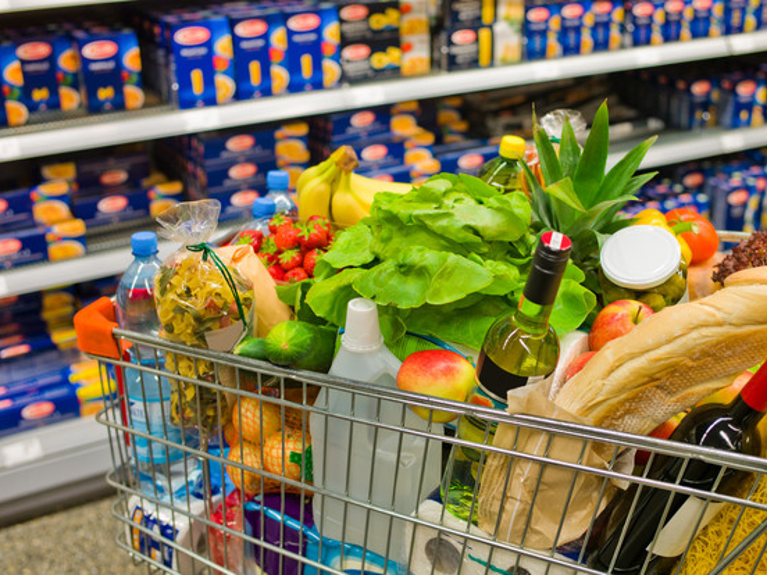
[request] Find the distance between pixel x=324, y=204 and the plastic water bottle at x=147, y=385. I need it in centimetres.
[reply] 33
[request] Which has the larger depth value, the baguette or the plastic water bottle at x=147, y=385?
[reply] plastic water bottle
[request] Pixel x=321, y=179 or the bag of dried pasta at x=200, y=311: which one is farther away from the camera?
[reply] pixel x=321, y=179
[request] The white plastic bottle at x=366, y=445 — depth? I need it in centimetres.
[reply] 110
